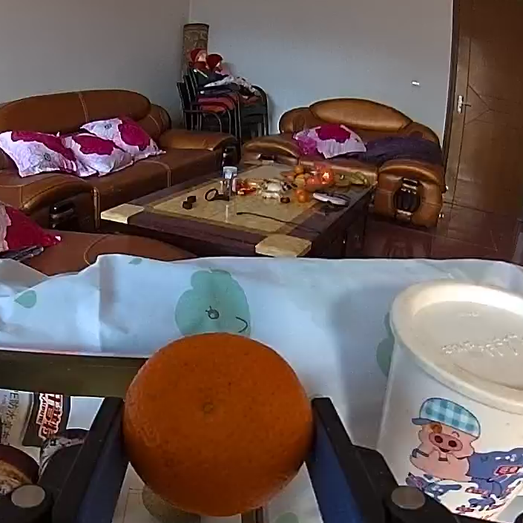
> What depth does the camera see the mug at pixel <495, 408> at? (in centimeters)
12.7 cm from the camera.
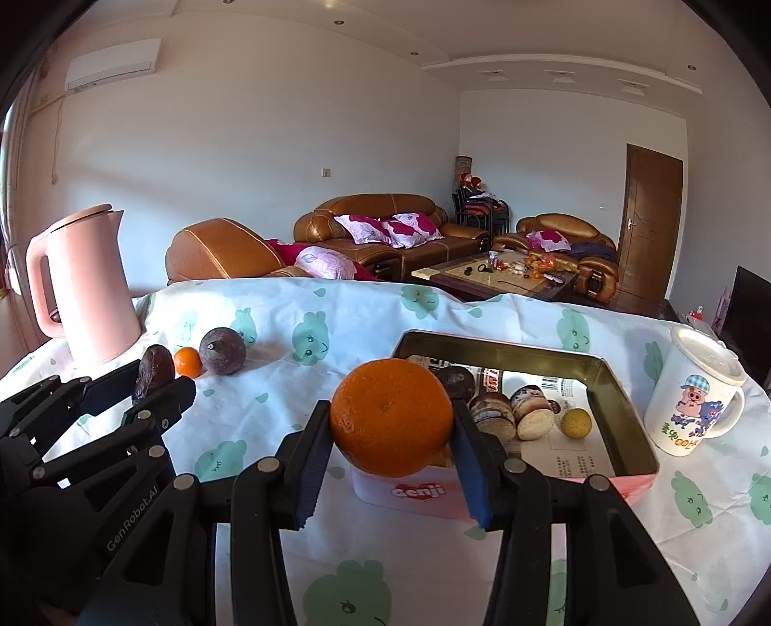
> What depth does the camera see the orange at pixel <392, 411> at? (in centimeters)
9.6 cm from the camera.
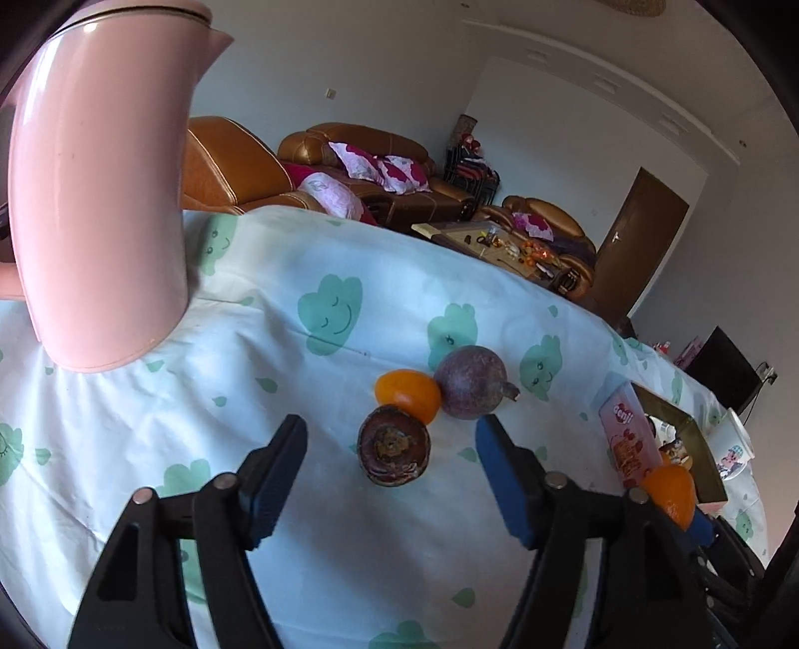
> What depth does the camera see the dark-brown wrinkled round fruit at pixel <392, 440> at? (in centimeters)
14.6 cm from the camera.
